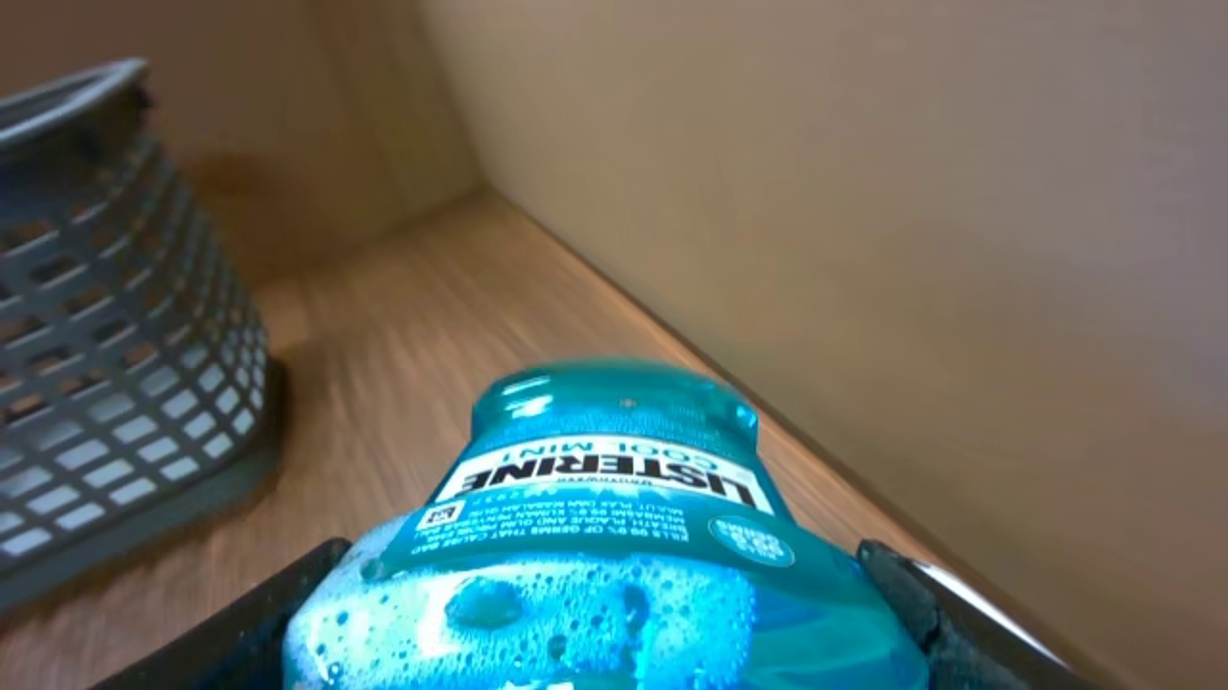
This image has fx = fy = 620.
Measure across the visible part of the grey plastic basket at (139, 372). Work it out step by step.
True span: about 35.3 cm
Edges: (140, 62), (140, 541)
Apparent span = 541 - 62 = 479 px
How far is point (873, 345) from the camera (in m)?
0.319
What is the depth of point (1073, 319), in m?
0.214
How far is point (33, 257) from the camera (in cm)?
33.7
